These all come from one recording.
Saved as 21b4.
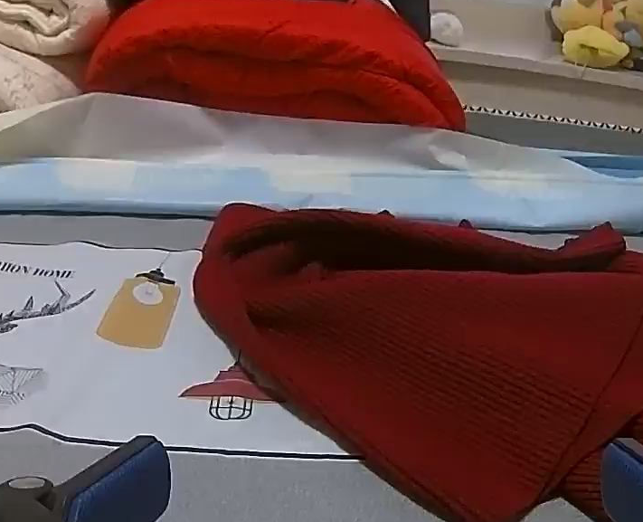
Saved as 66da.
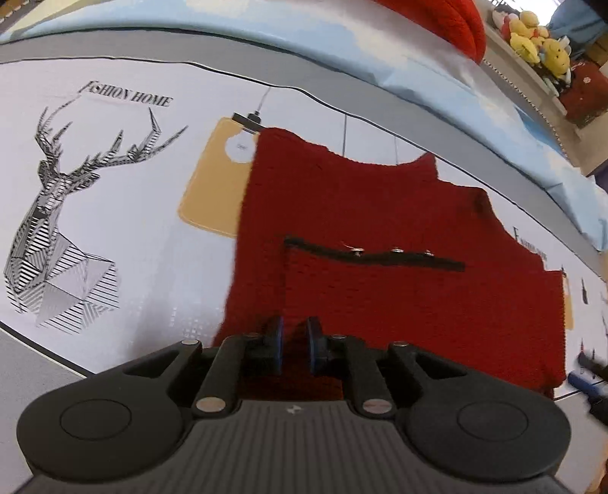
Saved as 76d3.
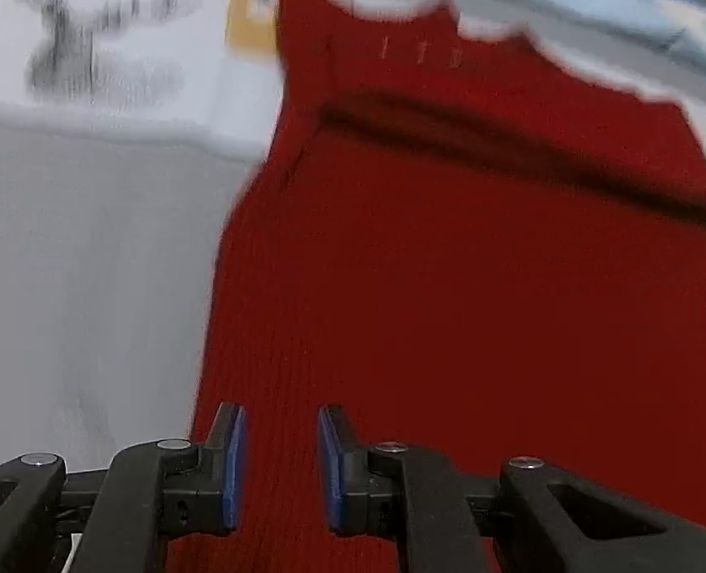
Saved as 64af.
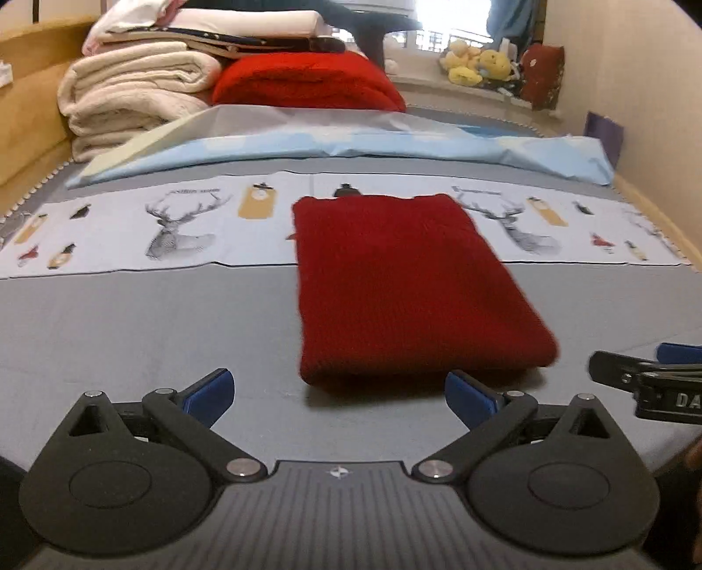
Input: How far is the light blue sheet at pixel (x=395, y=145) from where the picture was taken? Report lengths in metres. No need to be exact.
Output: 0.79 m.
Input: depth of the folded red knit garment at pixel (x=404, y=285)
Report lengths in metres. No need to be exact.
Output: 0.30 m.
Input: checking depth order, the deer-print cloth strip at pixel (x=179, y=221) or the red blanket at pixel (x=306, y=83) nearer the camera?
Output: The deer-print cloth strip.
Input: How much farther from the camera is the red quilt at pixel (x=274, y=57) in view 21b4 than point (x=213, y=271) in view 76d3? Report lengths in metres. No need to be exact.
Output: 0.57 m.
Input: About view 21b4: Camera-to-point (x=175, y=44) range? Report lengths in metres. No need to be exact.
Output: 0.89 m.
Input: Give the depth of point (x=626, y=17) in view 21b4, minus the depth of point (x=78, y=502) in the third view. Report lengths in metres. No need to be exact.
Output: 1.37 m.
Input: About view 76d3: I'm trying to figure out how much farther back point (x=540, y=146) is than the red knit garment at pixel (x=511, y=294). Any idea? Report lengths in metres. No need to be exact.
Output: 0.09 m.
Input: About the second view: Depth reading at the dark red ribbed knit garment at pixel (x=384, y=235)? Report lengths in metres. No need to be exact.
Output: 0.22 m.
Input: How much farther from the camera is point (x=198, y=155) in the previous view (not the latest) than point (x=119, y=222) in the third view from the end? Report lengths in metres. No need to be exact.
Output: 0.21 m.
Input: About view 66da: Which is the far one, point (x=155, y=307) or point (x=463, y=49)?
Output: Point (x=463, y=49).
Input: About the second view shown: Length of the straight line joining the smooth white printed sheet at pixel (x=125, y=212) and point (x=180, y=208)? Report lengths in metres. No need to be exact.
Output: 0.04 m.
